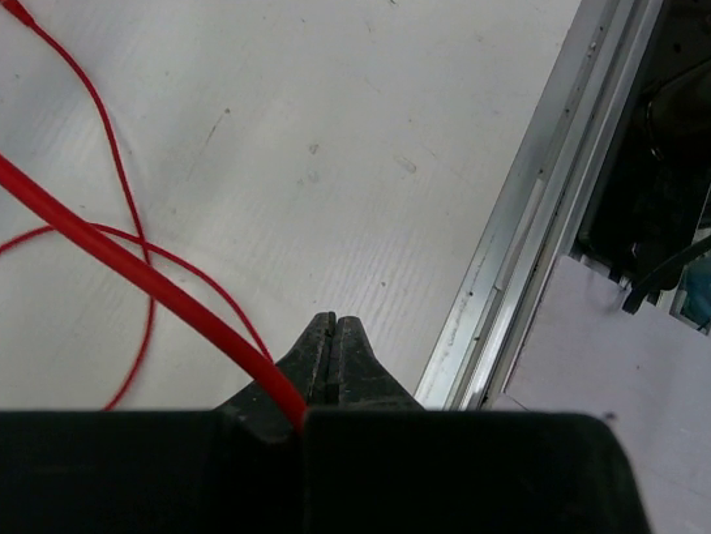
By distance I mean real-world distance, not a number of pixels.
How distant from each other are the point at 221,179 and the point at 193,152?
0.019 meters

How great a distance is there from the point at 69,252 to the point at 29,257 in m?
0.018

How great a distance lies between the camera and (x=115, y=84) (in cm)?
25.6

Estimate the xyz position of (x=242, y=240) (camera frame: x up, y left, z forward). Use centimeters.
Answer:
(1.3, 5.8, 26.3)

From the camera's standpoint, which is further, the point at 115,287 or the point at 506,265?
the point at 506,265

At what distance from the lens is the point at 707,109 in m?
0.273

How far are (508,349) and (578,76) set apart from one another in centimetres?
18.5

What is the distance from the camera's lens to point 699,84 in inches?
10.94

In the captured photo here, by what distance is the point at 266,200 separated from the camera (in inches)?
10.55

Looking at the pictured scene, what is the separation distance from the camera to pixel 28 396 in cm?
23.5

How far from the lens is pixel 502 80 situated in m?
0.306

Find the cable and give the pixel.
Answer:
(107,259)

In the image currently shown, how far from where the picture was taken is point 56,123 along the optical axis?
248 mm

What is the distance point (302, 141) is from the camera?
275mm

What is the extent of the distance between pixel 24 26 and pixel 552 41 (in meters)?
0.294

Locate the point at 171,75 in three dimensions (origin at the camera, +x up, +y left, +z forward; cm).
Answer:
(9.9, 9.5, 26.3)

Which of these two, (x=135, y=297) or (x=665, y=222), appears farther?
(x=665, y=222)

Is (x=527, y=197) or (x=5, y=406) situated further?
(x=527, y=197)
